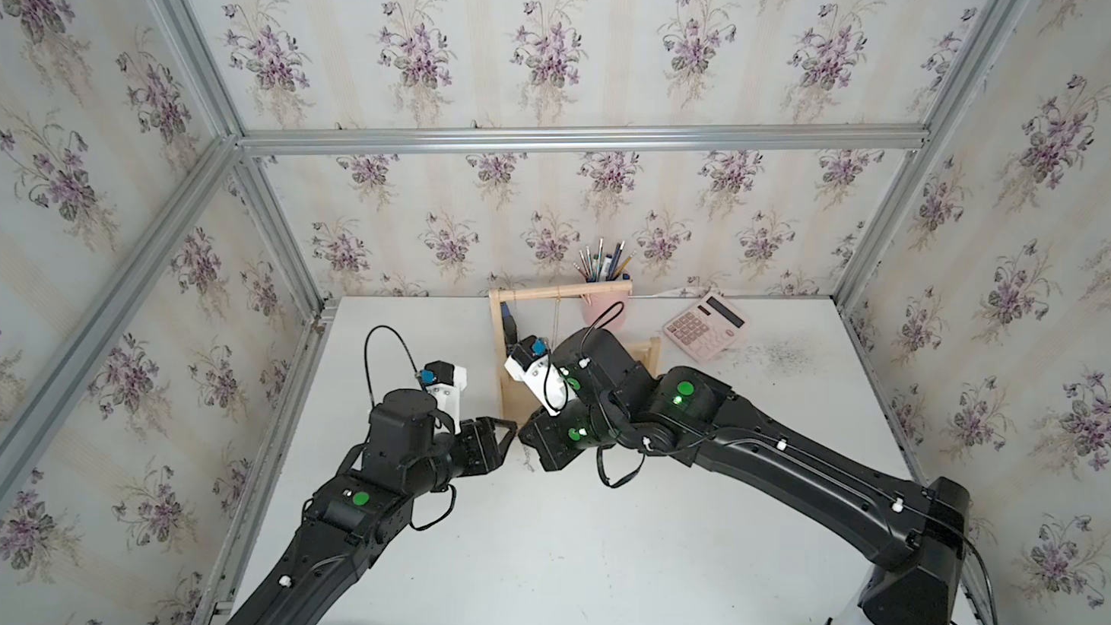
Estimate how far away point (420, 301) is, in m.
1.244
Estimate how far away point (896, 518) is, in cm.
43.5
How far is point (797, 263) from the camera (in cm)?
121.5
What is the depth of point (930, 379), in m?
1.016
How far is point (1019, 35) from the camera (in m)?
0.811
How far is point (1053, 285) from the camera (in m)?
0.768
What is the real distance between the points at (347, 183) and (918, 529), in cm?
102.6
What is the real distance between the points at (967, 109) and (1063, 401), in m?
0.494
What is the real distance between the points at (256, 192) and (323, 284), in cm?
25.5
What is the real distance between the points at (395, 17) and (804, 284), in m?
0.974
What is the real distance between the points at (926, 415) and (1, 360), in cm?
133.3
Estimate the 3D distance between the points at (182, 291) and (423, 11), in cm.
56.4
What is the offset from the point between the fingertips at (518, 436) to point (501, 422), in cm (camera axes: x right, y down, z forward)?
-2.2, -1.9, -0.2
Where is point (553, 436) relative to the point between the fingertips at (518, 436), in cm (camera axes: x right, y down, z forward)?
4.7, -1.4, -9.0
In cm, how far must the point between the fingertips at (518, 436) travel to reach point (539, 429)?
11.0
